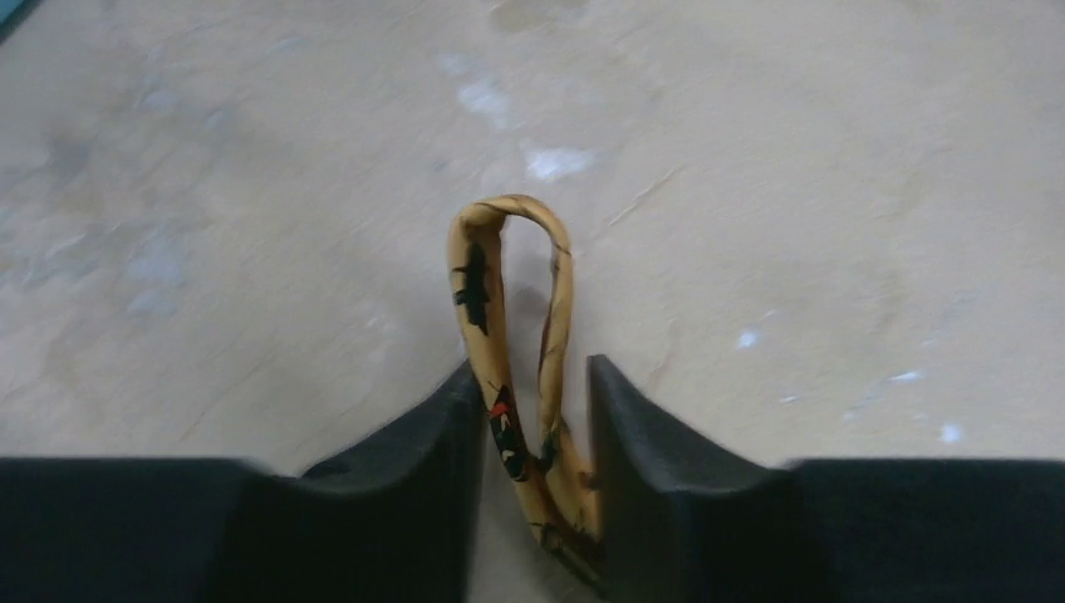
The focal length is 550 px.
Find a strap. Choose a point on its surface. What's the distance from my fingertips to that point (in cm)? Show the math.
Where the fingertips would meet: at (536, 366), depth ≈ 15.0 cm
Strap: at (553, 480), depth ≈ 14.0 cm
Ahead = object depth − fingertip depth = 14.0 − 15.0 = -1.0 cm
Right of the fingertips ≈ 0.4 cm
Down from the fingertips ≈ 2.8 cm
Straight-line distance = √(ahead² + right² + down²) = √((-1.0)² + 0.4² + 2.8²) = 3.0 cm
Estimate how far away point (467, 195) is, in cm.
18.4
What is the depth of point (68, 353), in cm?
16.4
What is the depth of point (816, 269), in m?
0.185
